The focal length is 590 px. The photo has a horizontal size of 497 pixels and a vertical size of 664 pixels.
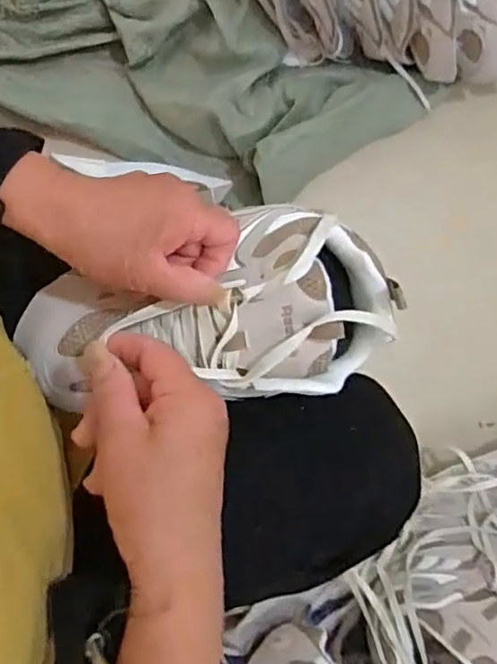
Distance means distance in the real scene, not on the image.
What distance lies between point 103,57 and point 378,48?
385 millimetres

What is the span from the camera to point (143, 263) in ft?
1.063

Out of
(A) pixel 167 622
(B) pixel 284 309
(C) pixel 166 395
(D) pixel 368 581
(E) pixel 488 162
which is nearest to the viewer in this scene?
(A) pixel 167 622

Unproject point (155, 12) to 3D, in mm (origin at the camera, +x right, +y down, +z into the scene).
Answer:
(-126, -441, 736)

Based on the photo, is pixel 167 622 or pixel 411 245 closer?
pixel 167 622

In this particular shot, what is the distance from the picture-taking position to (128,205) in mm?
309

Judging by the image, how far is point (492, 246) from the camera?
2.788 ft

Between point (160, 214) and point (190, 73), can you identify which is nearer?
point (160, 214)

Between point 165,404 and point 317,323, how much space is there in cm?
11.9

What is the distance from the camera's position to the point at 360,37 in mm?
780

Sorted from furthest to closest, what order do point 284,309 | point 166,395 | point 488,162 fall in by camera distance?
point 488,162 → point 284,309 → point 166,395

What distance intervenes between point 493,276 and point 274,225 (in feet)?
1.802

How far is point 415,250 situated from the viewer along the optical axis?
867 mm

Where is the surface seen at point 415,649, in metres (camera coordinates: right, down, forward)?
(0.163, 0.314, 0.698)

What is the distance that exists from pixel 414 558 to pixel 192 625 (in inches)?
22.20

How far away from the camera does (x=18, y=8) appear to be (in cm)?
72.4

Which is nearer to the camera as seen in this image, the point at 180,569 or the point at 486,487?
the point at 180,569

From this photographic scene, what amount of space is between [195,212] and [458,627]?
54.0 centimetres

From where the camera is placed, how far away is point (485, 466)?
30.40 inches

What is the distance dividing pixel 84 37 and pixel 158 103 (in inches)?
6.08

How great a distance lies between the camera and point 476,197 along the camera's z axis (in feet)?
2.801

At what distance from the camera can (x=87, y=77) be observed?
0.774 metres

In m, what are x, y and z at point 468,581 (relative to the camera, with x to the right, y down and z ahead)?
(0.232, 0.260, 0.737)
